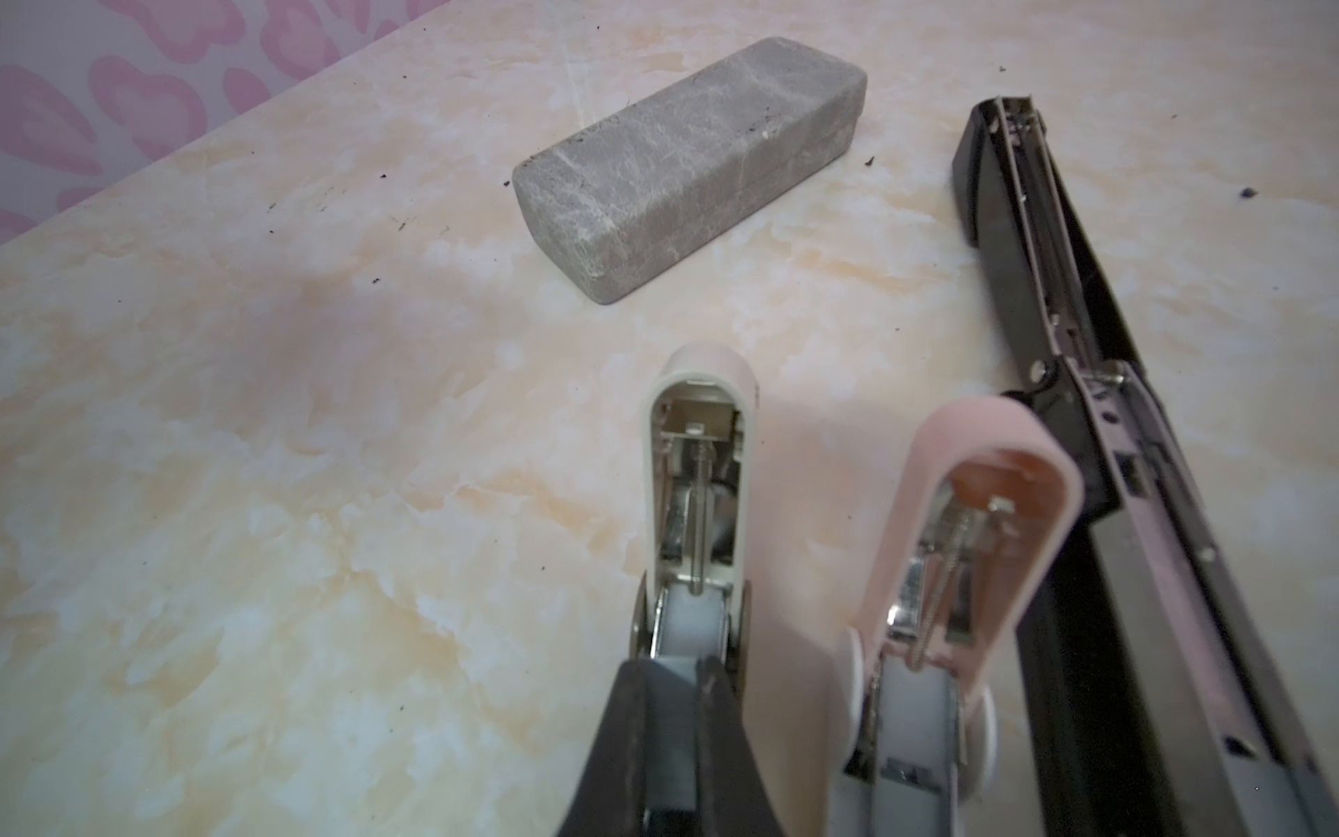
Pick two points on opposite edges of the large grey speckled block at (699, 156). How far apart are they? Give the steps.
Physical span ≈ 6.9 cm
Edge pixels: (660, 91), (740, 222)
Apparent span = √((740 − 660)² + (222 − 91)²) = 153 px
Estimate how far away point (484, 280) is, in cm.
21.8
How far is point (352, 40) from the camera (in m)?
0.457
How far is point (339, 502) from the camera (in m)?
0.163
